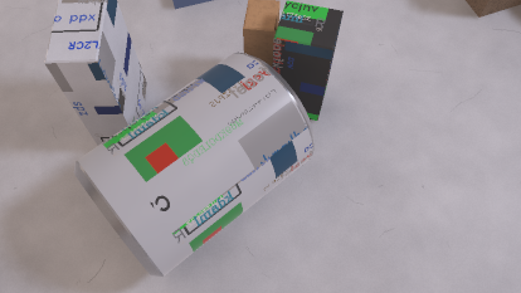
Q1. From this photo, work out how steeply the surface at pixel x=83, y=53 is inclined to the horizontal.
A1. 1°

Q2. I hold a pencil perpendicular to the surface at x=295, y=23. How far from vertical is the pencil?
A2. 0°

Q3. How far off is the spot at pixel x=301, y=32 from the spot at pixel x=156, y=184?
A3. 0.110 metres

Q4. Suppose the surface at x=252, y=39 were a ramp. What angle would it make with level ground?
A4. 90°

